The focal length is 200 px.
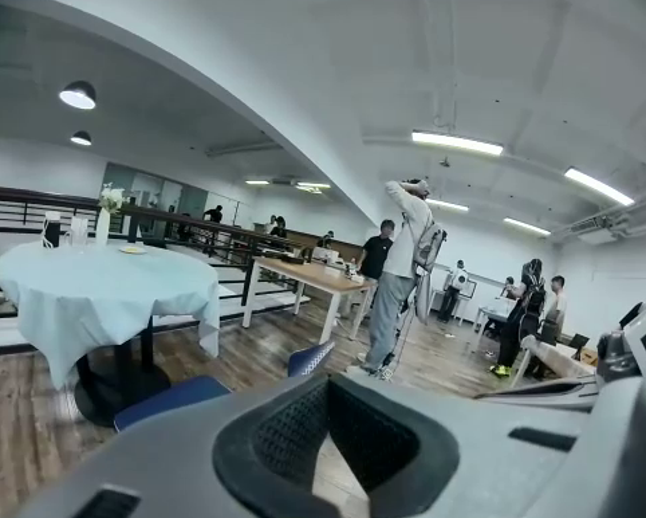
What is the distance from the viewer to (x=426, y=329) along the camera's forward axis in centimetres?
354.4

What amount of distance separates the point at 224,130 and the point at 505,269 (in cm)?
825.6

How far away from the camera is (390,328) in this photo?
150.6cm

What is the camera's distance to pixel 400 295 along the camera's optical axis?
152.7 cm

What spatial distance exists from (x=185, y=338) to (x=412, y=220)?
2078 millimetres

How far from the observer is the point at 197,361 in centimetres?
122.0

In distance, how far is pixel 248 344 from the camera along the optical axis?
1671mm

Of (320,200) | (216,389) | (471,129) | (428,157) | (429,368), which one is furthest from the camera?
(320,200)

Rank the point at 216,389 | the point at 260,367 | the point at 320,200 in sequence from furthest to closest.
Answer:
the point at 320,200
the point at 260,367
the point at 216,389

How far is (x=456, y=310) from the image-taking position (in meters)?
4.734

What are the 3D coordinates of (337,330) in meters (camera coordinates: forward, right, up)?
(2.533, 0.182, -0.935)

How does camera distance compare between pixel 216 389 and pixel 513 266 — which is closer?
pixel 216 389

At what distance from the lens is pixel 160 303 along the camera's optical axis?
1.655 ft

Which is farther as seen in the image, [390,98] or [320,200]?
[320,200]

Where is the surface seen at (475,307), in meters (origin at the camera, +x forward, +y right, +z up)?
(4.545, 4.066, -1.243)

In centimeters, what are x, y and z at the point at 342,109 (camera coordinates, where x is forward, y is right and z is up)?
(308.3, 31.9, 256.9)

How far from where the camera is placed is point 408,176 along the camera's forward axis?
494.3cm

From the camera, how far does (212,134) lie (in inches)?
192.37

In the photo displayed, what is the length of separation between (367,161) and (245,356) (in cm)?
479.0

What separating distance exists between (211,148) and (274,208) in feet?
9.415

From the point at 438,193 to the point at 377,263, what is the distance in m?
3.353

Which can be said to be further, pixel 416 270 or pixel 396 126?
pixel 396 126

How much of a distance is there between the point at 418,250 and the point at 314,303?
2.367 meters
